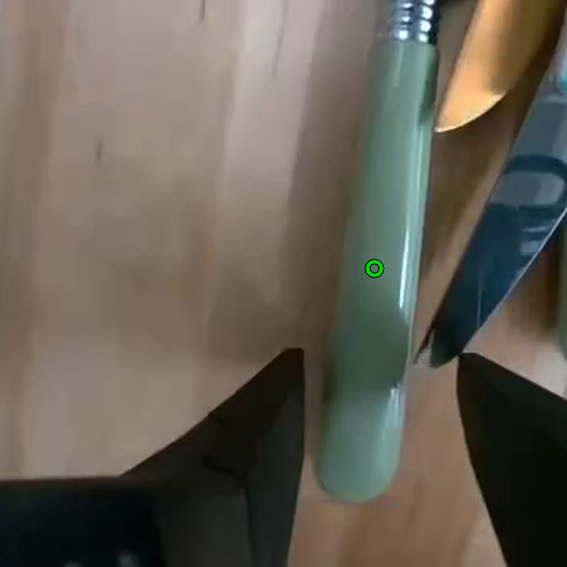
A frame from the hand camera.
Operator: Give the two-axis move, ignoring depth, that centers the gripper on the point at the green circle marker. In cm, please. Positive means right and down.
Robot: [-0.5, -2.4]
